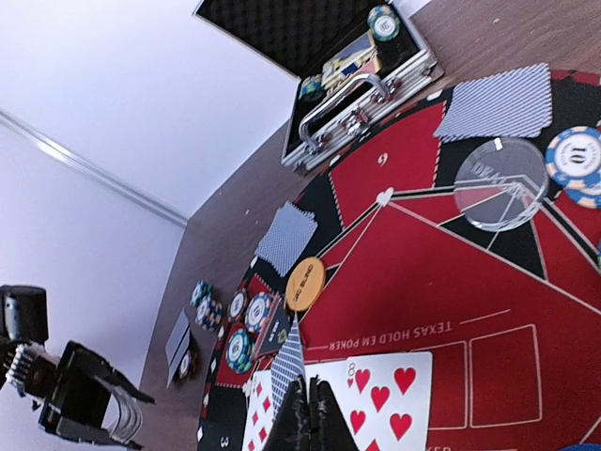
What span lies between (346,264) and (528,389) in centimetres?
16.1

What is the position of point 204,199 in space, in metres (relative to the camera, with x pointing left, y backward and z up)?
(0.259, -0.791, 0.060)

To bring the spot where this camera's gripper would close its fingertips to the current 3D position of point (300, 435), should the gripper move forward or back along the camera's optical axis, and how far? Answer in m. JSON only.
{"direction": "back", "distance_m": 0.030}

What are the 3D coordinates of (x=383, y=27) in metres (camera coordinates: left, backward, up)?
(-0.102, -0.351, 0.252)

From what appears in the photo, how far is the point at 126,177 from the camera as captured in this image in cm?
74.8

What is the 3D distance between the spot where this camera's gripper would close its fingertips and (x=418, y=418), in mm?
86

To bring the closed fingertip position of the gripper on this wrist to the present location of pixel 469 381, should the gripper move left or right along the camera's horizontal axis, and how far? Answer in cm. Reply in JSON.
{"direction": "right", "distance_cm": 7.9}

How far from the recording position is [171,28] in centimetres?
43.6

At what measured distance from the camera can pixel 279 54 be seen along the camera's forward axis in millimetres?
452

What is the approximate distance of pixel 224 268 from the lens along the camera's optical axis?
0.444m

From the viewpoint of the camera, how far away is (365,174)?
0.920 ft

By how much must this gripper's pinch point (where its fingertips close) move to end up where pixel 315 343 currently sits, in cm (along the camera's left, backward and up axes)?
(-0.7, -13.5, -3.6)

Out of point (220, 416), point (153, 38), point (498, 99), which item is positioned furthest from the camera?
point (153, 38)

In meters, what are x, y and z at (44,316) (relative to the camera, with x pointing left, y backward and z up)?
(0.288, -0.260, -0.103)

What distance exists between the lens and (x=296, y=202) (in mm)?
359

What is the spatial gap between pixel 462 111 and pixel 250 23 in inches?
13.66

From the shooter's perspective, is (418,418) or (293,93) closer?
(418,418)

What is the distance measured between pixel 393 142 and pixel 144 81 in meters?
0.505

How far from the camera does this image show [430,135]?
0.234m

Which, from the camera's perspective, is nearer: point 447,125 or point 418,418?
point 418,418

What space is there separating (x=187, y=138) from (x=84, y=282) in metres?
0.407

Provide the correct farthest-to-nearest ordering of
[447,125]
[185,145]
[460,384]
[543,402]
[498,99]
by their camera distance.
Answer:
[185,145]
[447,125]
[498,99]
[460,384]
[543,402]

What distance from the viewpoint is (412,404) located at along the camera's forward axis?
0.143 metres

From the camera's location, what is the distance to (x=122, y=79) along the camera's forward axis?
0.515 m

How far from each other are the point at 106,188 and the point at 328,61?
2.170 ft

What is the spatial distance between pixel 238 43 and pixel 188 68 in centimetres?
11.0

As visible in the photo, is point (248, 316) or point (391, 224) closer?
point (391, 224)
